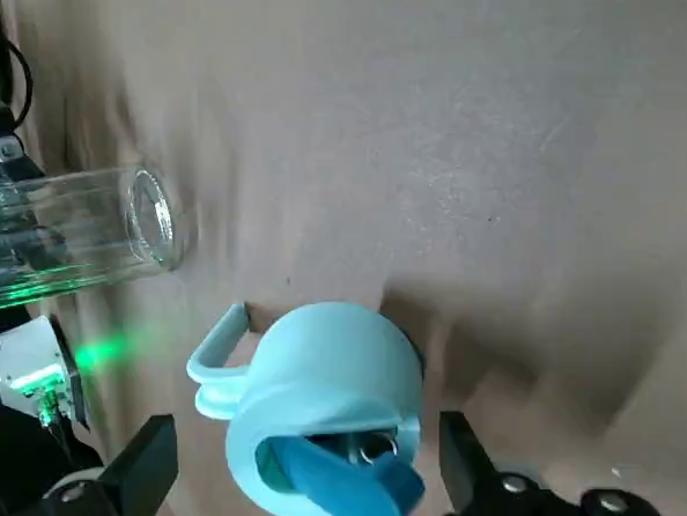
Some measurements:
(1) What's the depth of the surface at <449, 225> in this frame?
Solution: 5.7 inches.
(2) Could you estimate how far the surface at <26, 374> is from the camera?
Solution: It's roughly 29.9 inches from the lens.
(3) What distance separates the surface at <597, 113> from the camera?
Solution: Roughly 4.2 inches.
(4) Work out how far the surface at <547, 125> is from the surface at <288, 184>.
Solution: Just about 4.6 inches.
(5) how far apart the surface at <449, 225> and the surface at <26, 374>
Solution: Straight line: 34.4 inches.
(6) For the log: distance between the surface at <82, 472> and the surface at <597, 113>?
Solution: Around 37.9 inches.
